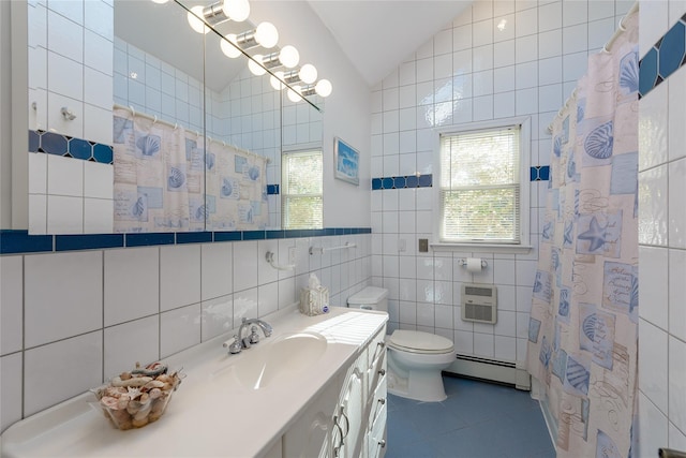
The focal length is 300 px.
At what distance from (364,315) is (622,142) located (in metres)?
1.30

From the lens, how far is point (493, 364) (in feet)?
7.92

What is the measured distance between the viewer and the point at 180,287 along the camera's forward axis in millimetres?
975

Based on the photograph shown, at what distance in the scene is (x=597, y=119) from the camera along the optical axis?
1.31 m

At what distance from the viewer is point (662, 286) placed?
64 cm

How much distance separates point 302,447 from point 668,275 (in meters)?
0.91

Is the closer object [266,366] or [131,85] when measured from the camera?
[131,85]

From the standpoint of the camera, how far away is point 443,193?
8.52ft

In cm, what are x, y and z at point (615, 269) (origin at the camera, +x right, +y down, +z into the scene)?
(107, 16, 118)

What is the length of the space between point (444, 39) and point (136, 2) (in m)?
2.39

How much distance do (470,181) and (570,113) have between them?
36.0 inches

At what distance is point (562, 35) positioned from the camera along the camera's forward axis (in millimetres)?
2238

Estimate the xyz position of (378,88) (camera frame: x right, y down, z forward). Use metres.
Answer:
(0.33, -1.29, 2.77)

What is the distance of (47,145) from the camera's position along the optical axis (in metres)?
0.68

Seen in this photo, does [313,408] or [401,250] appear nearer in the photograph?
[313,408]

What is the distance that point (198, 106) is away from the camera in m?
1.10

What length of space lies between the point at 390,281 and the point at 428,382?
85cm

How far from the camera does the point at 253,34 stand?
50.8 inches

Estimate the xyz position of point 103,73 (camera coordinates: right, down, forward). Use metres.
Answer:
(-0.63, -0.41, 0.79)

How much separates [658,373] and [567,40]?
8.25 feet

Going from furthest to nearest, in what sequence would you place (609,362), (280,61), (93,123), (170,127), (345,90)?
(345,90), (280,61), (609,362), (170,127), (93,123)

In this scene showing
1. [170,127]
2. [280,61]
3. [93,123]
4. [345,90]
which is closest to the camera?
[93,123]

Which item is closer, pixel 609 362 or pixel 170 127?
pixel 170 127
